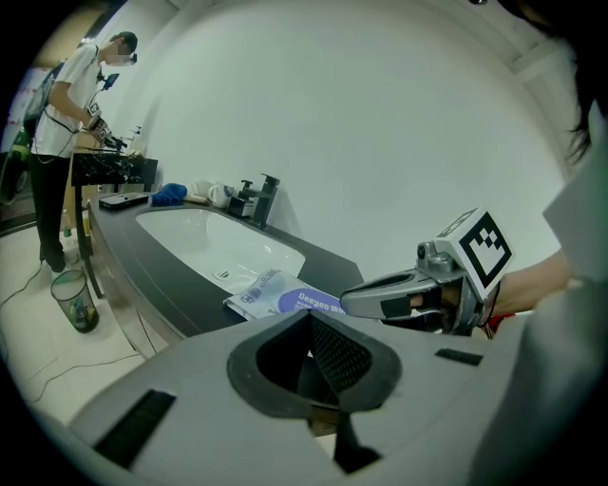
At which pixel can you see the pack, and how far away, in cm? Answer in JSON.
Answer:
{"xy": [258, 289], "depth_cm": 17.5}

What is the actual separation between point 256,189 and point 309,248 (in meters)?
0.311

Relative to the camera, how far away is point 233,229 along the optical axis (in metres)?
0.478

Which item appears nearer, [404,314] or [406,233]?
[404,314]

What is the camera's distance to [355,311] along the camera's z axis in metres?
0.143

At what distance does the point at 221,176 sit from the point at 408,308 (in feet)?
2.404

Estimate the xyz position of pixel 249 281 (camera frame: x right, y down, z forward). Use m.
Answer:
(-0.175, 0.123, 0.419)

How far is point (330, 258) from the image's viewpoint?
1.572ft

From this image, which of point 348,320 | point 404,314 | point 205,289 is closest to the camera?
point 348,320

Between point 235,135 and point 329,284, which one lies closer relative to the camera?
point 329,284

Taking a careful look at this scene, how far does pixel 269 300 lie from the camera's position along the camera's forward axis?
16.2 centimetres

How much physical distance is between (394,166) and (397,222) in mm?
202

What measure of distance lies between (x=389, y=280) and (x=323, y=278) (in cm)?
19.5

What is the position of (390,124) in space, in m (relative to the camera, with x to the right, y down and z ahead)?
(0.305, -0.421, 0.383)

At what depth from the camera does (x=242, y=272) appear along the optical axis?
1.459 feet

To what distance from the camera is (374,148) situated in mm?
425

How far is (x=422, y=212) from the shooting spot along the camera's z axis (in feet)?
1.433

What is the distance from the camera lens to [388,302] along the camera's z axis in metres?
0.121
